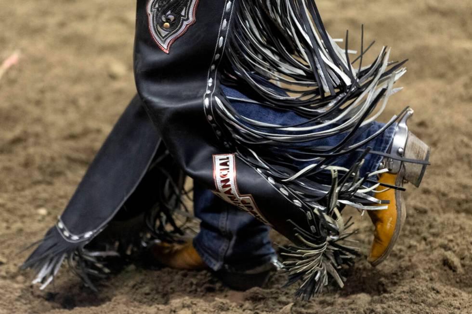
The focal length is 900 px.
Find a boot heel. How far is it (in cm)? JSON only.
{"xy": [416, 154], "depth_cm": 166.2}
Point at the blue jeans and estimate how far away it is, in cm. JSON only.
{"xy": [239, 226], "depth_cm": 182.5}
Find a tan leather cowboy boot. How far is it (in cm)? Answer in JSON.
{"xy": [398, 179], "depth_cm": 166.4}
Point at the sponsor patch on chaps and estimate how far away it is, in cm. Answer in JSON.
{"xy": [231, 185], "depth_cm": 161.8}
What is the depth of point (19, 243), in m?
2.09
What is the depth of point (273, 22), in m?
1.65
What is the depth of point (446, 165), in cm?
216.9
